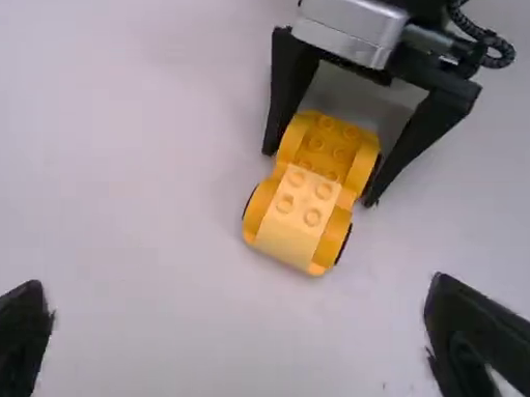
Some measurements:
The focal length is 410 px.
required lateral move for the pale-yellow plastic block @ <298, 216> = right
fingertips to the pale-yellow plastic block @ <298, 216> along approach axis = 10.8 centimeters
